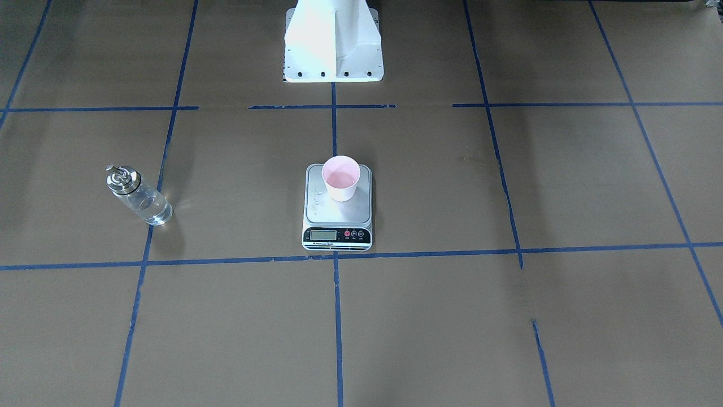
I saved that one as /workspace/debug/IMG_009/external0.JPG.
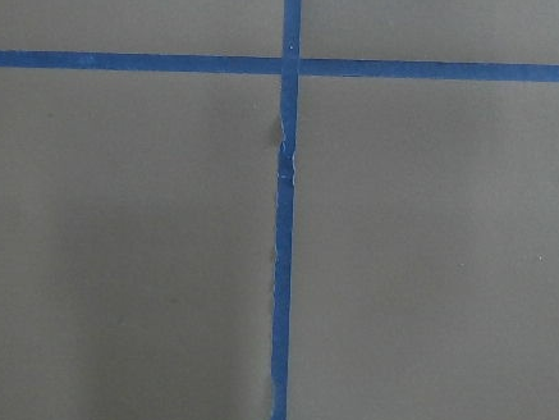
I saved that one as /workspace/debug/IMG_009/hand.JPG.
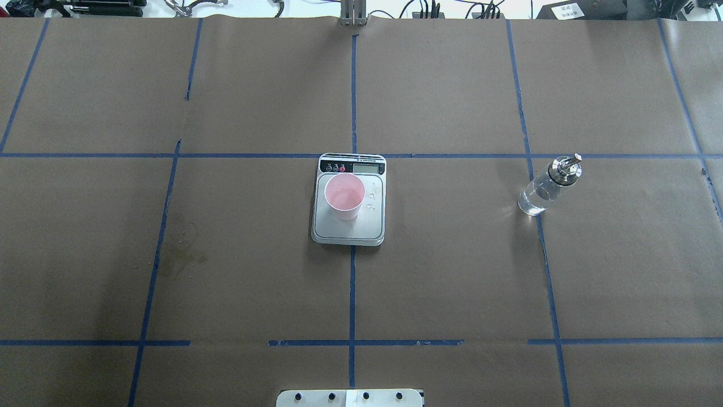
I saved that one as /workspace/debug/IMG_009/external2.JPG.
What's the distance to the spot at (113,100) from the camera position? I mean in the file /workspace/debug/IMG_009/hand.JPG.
~0.353 m
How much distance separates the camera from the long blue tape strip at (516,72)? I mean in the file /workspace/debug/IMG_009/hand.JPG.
~0.338 m
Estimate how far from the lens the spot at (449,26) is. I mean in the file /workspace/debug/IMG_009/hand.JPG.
~0.340 m
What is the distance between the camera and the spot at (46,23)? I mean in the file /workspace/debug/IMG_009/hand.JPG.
~0.355 m
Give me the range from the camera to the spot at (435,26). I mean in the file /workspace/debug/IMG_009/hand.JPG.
~0.340 m
